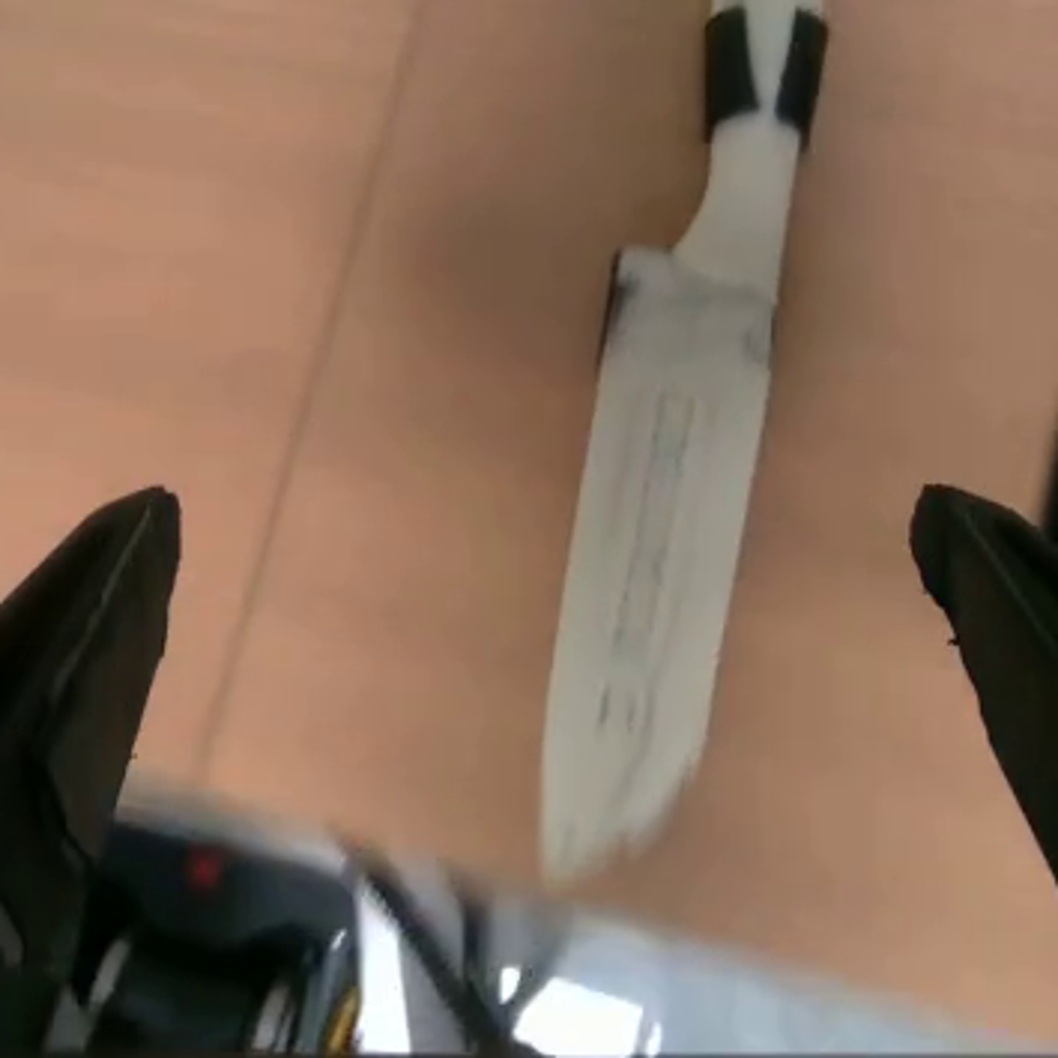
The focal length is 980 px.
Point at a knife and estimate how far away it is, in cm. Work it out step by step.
Location: (679, 512)
Endpoints: (594, 426), (756, 452)
Apparent size = √((756 − 594)² + (452 − 426)²) = 164 px
Actual size ≈ 3.8 cm
Distance from the camera = focal length × actual size / apparent size = 980 × 3.8 / 164 = 22.7 cm
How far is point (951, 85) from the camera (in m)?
0.262
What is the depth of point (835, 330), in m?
0.262
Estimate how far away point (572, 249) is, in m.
0.272
